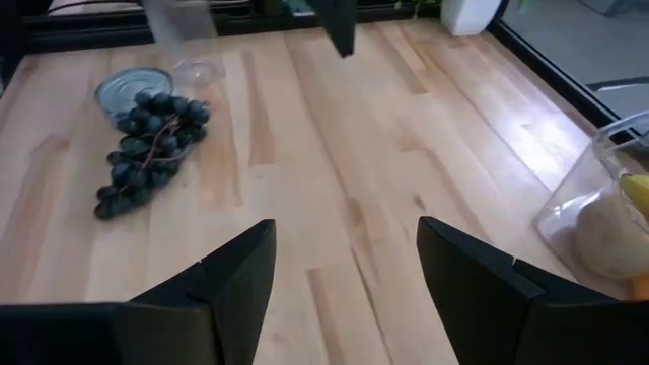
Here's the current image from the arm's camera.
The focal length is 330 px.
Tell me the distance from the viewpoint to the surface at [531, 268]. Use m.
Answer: About 0.071 metres from the camera.
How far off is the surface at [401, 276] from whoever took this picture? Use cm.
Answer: 28.4 centimetres.
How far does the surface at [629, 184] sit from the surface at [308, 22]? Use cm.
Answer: Just about 47.5 centimetres.
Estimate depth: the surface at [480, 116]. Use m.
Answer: Roughly 0.423 metres from the viewpoint.
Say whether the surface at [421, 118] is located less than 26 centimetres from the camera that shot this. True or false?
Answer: False.
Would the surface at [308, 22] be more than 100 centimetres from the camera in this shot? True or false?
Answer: False.
